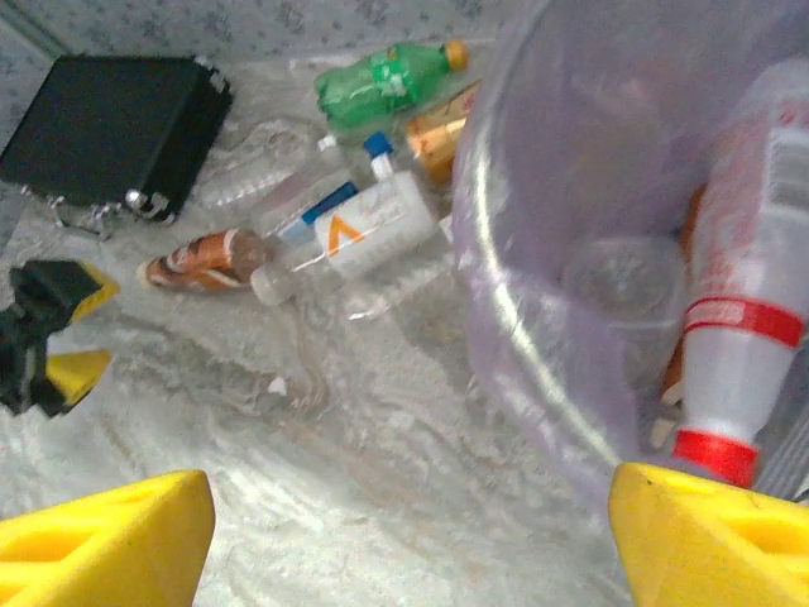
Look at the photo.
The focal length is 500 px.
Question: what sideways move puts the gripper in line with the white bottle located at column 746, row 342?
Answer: 139 millimeters to the right.

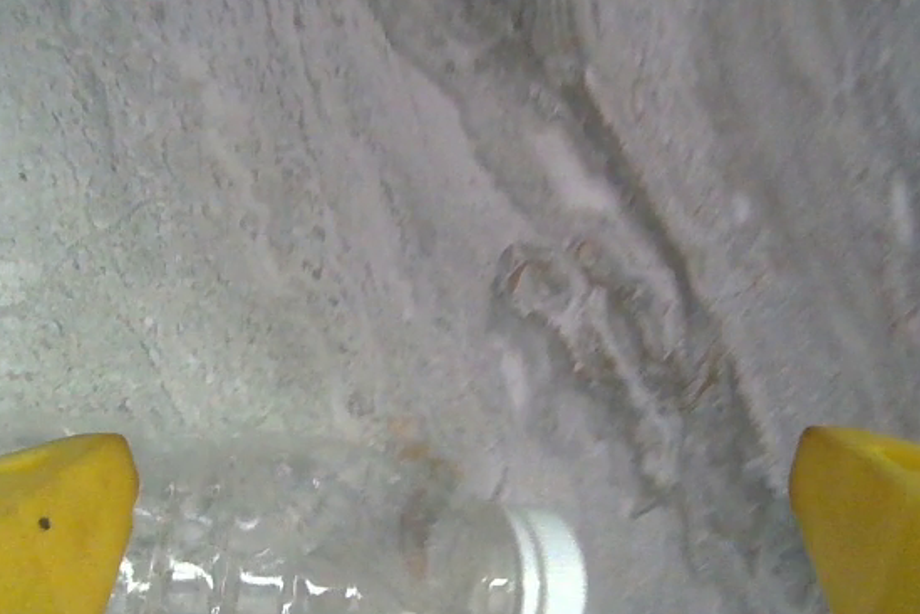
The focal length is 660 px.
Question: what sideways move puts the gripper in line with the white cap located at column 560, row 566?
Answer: 24 millimeters to the right.

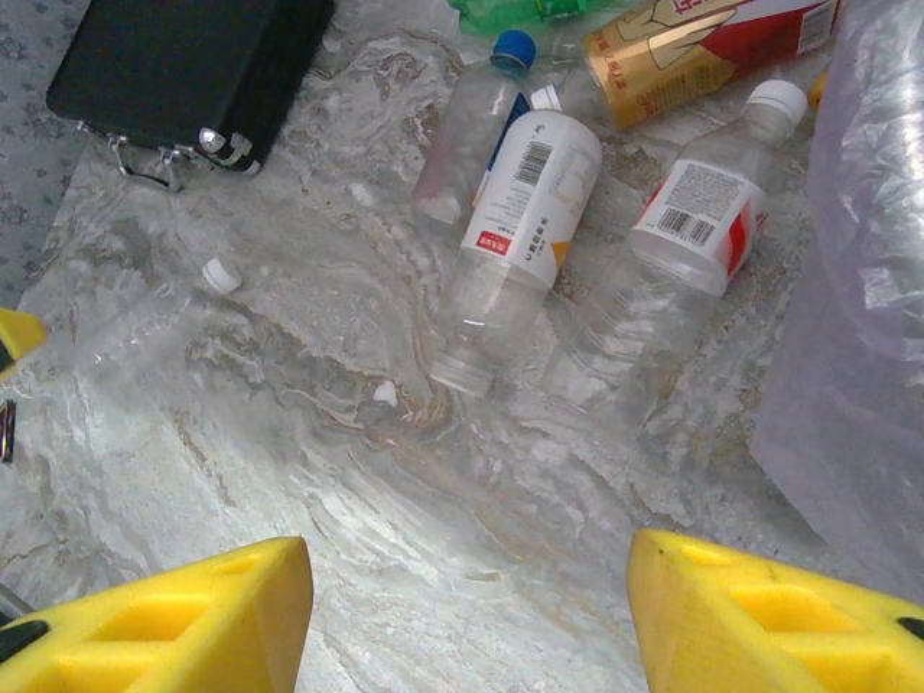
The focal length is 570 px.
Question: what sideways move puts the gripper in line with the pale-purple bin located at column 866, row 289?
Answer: 54 millimeters to the right.

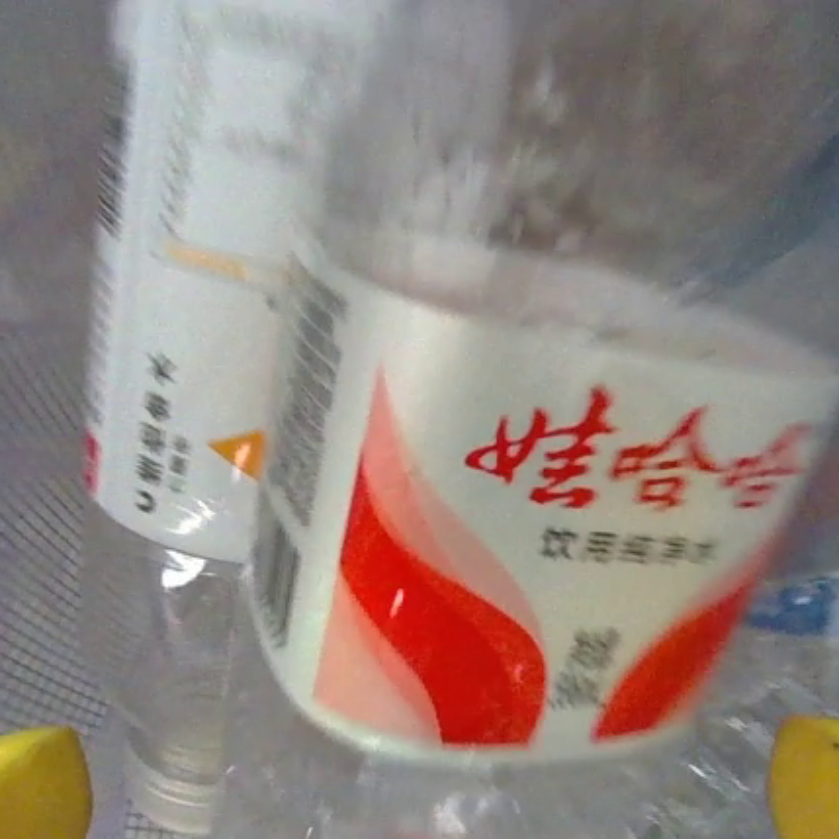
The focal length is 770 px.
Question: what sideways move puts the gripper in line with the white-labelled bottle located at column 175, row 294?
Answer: 39 millimeters to the left.

